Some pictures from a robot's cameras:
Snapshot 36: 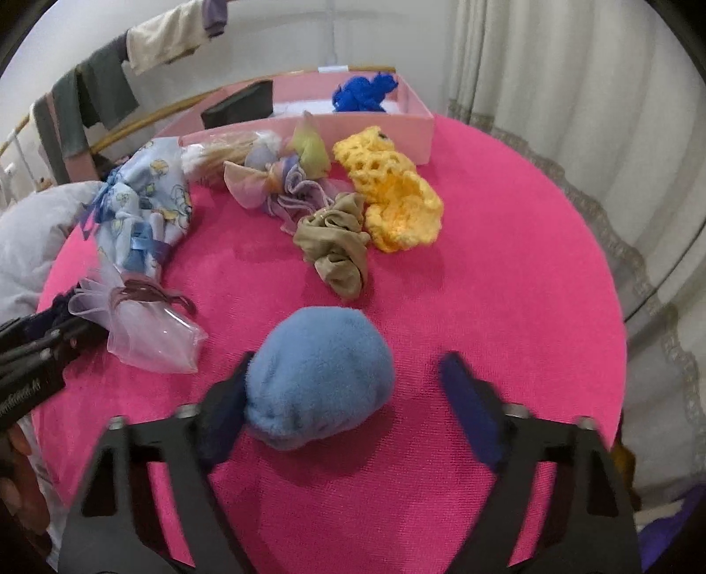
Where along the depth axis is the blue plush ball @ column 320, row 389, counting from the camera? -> approximately 7.9 cm
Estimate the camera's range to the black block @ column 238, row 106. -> approximately 23.0 cm
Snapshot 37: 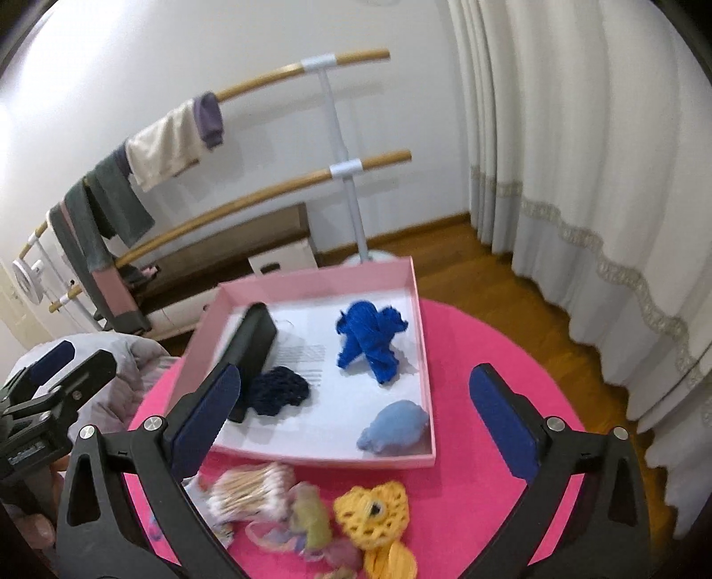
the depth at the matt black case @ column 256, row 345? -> approximately 29.0 cm
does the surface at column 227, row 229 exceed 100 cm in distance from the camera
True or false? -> true
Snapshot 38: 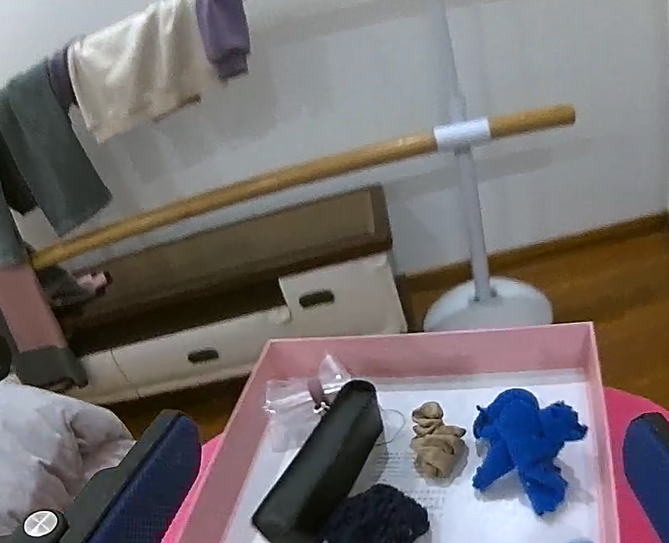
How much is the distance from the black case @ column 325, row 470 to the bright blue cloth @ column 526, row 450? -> approximately 13.2 cm
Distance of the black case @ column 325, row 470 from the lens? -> approximately 32.0 cm
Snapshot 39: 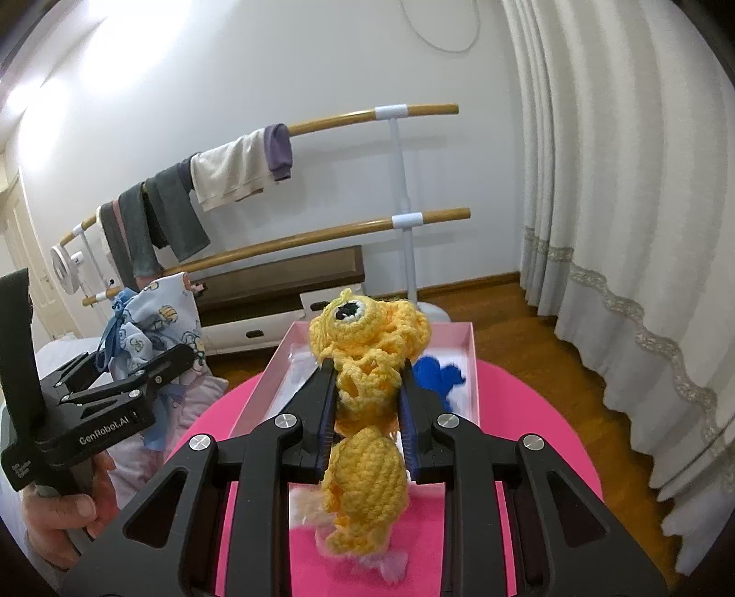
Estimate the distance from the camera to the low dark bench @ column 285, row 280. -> approximately 133.2 cm
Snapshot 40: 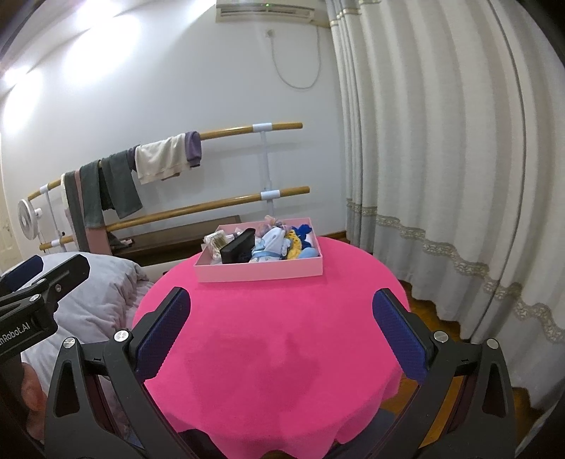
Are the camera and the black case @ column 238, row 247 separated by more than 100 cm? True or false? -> false
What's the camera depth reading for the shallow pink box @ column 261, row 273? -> approximately 45.4 cm
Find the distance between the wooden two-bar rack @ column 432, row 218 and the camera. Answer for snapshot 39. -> approximately 111.9 cm
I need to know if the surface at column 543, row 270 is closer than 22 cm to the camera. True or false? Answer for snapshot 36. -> true
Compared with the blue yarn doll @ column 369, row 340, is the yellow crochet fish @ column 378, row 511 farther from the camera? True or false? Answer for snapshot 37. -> false
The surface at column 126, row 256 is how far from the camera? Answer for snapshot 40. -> approximately 129.5 cm
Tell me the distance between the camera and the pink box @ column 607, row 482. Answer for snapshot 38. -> approximately 25.8 cm
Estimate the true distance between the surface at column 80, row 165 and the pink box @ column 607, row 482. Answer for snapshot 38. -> approximately 127.3 cm
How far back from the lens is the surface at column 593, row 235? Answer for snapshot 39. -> approximately 84.1 cm
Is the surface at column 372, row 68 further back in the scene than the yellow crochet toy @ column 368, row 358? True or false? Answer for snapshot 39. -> true
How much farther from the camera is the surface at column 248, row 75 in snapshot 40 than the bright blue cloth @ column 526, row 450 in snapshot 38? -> 108.8 cm
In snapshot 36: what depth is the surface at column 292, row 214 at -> approximately 15.6 cm
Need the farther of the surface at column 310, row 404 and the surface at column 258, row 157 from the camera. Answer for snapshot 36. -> the surface at column 258, row 157
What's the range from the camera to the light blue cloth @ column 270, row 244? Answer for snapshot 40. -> approximately 48.2 cm
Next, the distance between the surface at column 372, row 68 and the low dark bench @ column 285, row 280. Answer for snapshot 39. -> approximately 113.2 cm
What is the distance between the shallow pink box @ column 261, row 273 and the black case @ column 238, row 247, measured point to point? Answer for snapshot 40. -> approximately 10.7 cm
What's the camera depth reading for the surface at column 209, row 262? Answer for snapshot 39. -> approximately 116.3 cm
